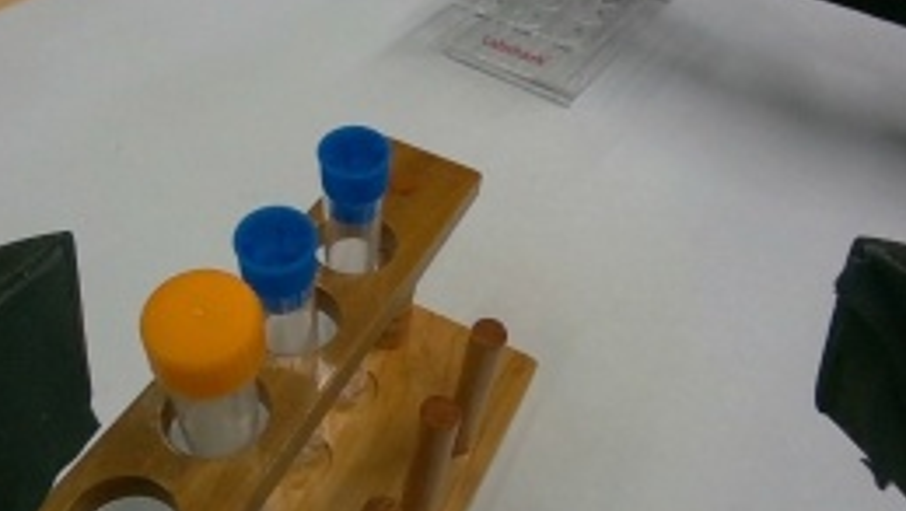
**Question:** To grasp the orange cap, what opening width is needed, in inches?
**Answer:** Approx. 0.8 inches.

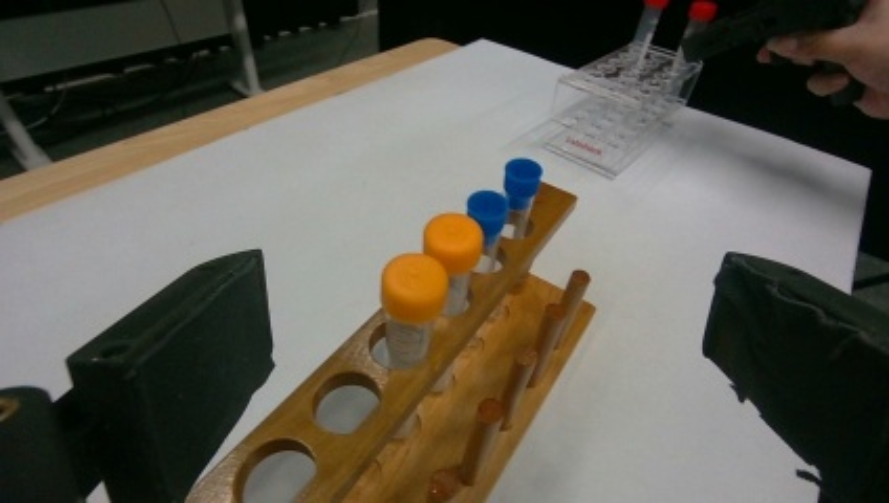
**Question:** To grasp the orange-capped tube located at (416, 275), what opening width is needed, in inches?
**Answer:** Approx. 0.7 inches.

